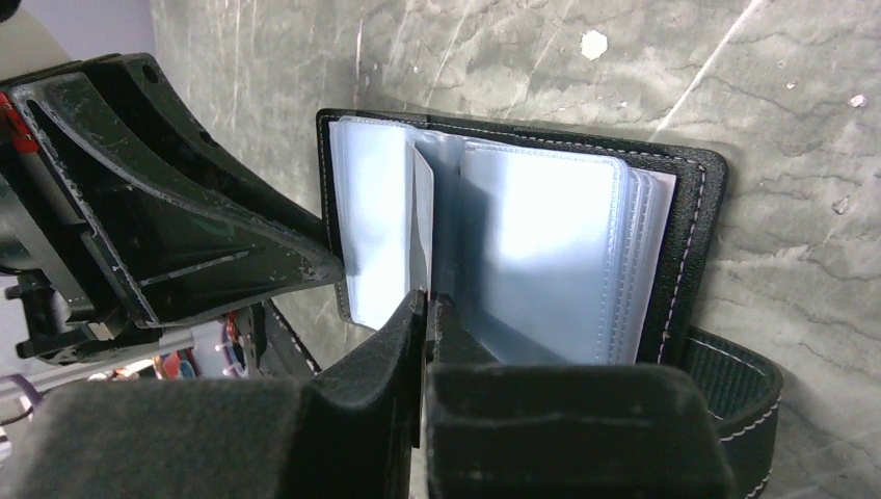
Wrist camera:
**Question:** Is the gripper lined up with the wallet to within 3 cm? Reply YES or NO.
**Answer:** NO

